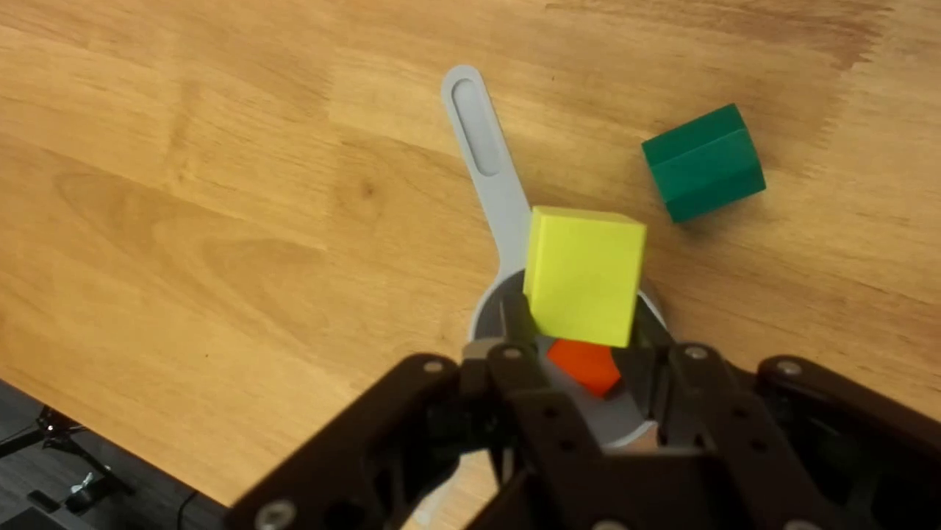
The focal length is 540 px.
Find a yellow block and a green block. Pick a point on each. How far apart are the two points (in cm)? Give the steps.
Yellow block: pixel (586, 244), depth ≈ 14.7 cm
Green block: pixel (703, 163), depth ≈ 21.0 cm
Difference in the image plane ≈ 6.8 cm
Depth difference = 21.0 - 14.7 = 6.3 cm
Distance = √(difference in the image plane² + depth difference²) = √(6.8² + 6.3²) = 9.3 cm
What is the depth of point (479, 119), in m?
0.220
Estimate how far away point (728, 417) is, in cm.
9.6
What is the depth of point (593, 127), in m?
0.258
